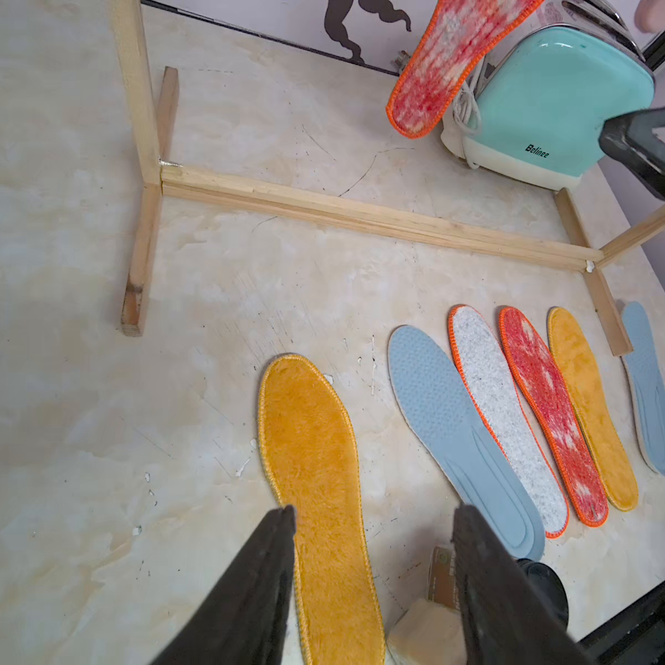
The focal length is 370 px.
In the camera image, which way does the gripper travel when it goes straight from the mustard-yellow plush insole at pixel (306, 428) over to the grey-blue insole at pixel (431, 395): left or right?
Right.
Which is horizontally closer to the right edge of the image, the mustard-yellow plush insole at pixel (306, 428) or the grey-blue insole at pixel (431, 395)?
The grey-blue insole.
